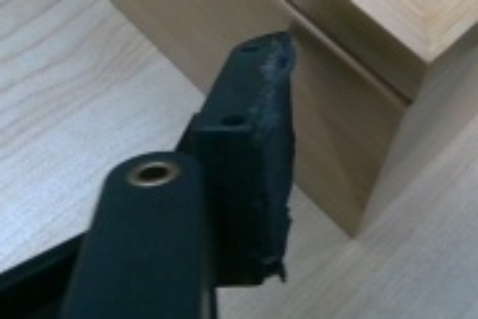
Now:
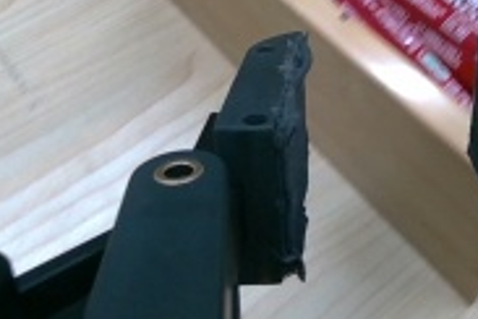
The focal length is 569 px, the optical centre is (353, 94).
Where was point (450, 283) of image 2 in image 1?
[325, 212]
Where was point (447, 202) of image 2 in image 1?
[305, 107]
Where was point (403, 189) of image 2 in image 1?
hidden
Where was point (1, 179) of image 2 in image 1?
out of view
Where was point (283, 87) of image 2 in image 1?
on the gripper
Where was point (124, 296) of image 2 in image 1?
on the gripper
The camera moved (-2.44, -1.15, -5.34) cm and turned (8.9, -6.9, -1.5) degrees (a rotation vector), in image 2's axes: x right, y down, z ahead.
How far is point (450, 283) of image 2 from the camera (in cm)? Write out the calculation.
Same point in image 1: (325, 212)
Lens distortion: small
Corrected for the turn = (325, 212) rotated by (-8.9, 6.9, 1.5) degrees = (390, 308)
Shift in x = 390 - 450 = -60 px
Pixels from centre = 390 - 353 = 37 px
Depth = (focal length × move right - pixels from centre × move ahead) / shift = (569 × (-2.44) - 37 × (-5.34)) / (-60) = (-1388.36 - (-197.58)) / (-60) = -1190.78 / (-60) = 19.8 cm
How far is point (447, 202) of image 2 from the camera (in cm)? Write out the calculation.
Same point in image 1: (305, 107)
Lens distortion: small
Corrected for the turn = (305, 107) rotated by (-8.9, 6.9, 1.5) degrees = (372, 196)
Shift in x = 372 - 447 = -75 px
Pixels from centre = 372 - 353 = 19 px
Depth = (focal length × move right - pixels from centre × move ahead) / shift = (569 × (-2.44) - 19 × (-5.34)) / (-75) = (-1388.36 - (-101.46)) / (-75) = -1286.9 / (-75) = 17.2 cm
